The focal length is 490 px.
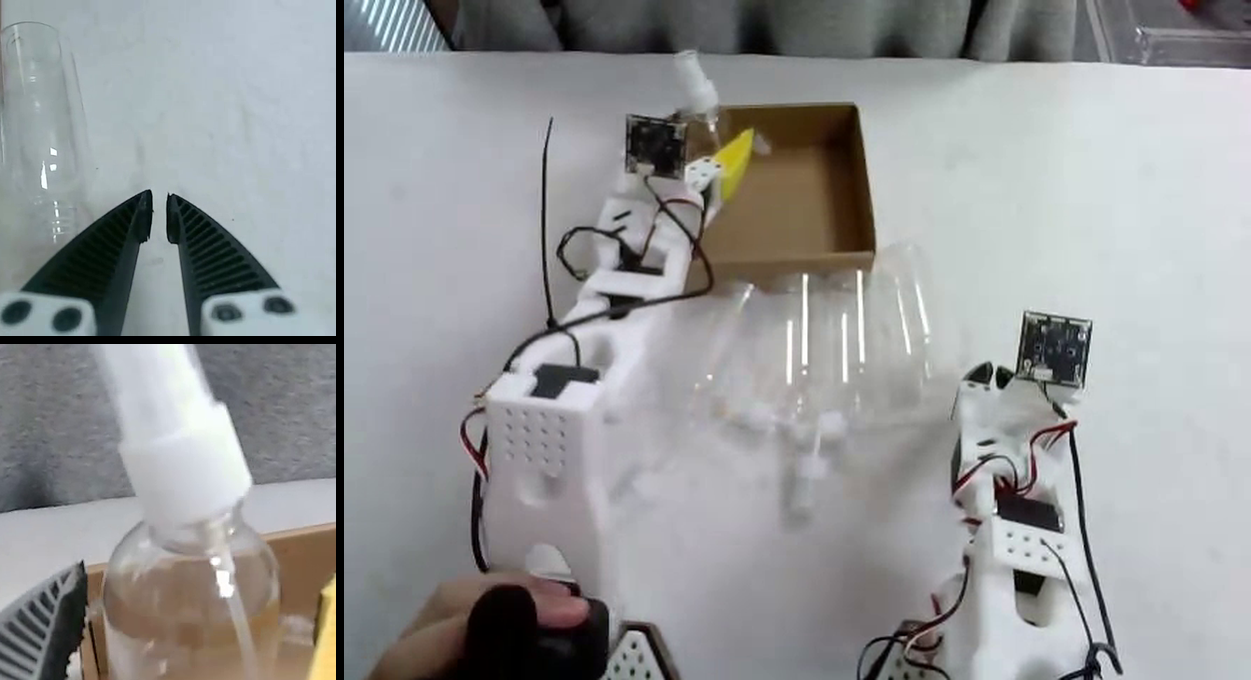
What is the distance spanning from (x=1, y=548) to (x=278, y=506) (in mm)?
159

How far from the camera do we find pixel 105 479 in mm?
310

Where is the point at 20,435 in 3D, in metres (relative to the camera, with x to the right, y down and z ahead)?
(-0.091, -0.048, 0.294)

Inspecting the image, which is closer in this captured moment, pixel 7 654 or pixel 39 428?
pixel 7 654

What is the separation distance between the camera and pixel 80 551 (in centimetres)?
26.1

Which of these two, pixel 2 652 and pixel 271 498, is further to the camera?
pixel 271 498

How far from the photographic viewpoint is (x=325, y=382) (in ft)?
0.956

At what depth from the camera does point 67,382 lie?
27.3 centimetres

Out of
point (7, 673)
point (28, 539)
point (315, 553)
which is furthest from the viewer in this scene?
point (28, 539)

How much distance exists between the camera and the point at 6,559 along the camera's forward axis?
257 millimetres

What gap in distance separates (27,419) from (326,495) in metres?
0.184

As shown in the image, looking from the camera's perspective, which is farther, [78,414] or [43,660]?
[78,414]

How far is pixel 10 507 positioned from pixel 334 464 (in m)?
0.209

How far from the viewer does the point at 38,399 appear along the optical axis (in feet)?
0.916

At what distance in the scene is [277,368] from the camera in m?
0.284

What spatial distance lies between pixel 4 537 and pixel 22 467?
0.056m

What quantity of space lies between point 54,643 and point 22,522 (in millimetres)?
198

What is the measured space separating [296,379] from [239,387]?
33 mm

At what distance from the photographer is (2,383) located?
0.271 meters

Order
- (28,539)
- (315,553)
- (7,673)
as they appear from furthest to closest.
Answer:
(28,539)
(315,553)
(7,673)

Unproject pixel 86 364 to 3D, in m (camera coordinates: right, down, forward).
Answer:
(-0.045, -0.082, 0.265)

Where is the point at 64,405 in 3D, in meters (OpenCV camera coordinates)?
(-0.062, -0.063, 0.283)

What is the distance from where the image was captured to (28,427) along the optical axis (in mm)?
291
